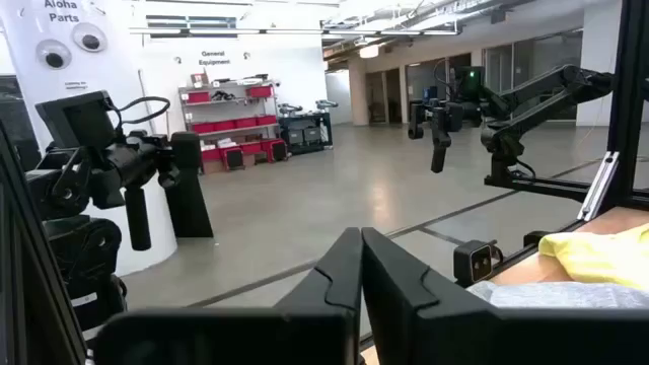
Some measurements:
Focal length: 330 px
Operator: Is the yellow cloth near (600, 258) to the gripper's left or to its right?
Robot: Right
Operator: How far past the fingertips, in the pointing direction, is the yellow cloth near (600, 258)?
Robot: 22.9 cm
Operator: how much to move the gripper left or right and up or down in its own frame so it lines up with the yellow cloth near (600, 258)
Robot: Right: 30.9 cm, down: 15.8 cm
